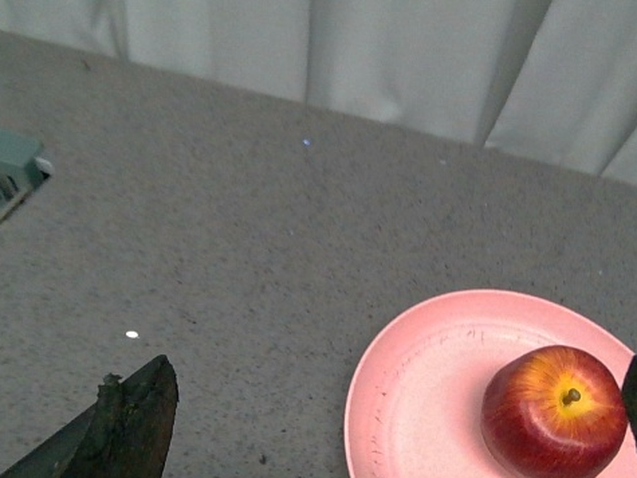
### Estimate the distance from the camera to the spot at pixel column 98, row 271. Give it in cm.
41.6 cm

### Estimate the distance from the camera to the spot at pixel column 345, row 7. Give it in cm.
52.6 cm

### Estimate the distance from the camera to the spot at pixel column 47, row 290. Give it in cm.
40.0 cm

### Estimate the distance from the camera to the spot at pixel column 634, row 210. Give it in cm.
52.4 cm

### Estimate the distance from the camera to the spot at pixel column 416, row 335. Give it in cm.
37.0 cm

